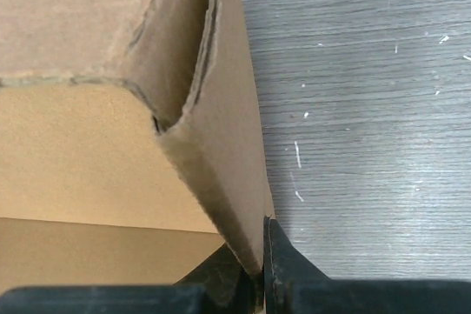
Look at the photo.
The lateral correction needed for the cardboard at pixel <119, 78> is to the left.
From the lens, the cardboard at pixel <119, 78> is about 0.053m away.
